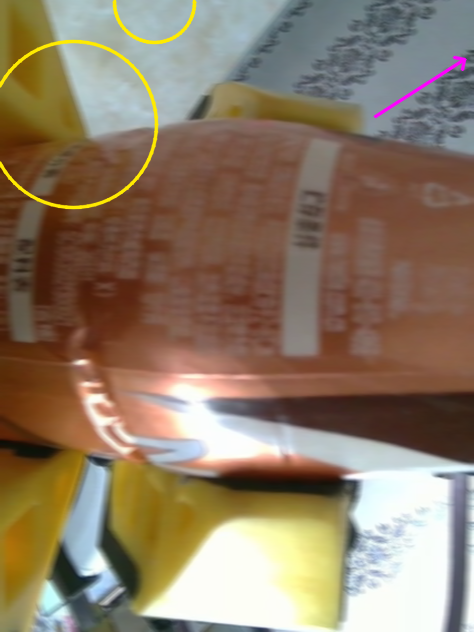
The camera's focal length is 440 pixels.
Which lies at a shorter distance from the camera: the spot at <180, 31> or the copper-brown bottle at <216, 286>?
the copper-brown bottle at <216, 286>
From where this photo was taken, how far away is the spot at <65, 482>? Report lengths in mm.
roughly 80 millimetres
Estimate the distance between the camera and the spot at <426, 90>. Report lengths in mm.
roughly 505 millimetres
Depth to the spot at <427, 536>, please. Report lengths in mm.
roughly 551 millimetres
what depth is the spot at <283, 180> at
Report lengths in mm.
roughly 49 millimetres
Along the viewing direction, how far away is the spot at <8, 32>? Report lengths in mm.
roughly 58 millimetres
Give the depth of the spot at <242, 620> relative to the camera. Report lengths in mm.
roughly 69 millimetres
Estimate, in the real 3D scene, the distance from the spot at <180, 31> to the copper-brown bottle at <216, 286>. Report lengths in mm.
roughly 503 millimetres
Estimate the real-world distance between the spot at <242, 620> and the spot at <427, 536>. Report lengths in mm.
roughly 582 millimetres
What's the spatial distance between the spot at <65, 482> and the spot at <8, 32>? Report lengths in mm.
roughly 73 millimetres
